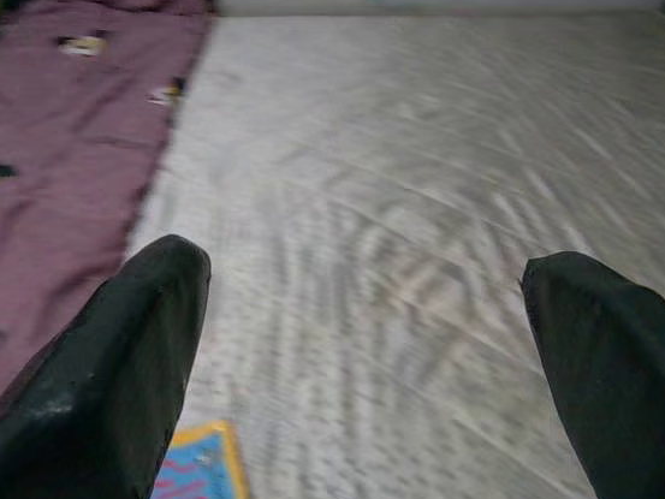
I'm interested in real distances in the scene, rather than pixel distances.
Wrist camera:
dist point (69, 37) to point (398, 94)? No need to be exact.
about 696 mm
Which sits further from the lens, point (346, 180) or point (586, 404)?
point (346, 180)
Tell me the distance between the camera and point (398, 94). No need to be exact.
about 923 mm
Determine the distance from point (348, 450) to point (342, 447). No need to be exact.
about 6 mm
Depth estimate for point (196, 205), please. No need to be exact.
about 665 mm
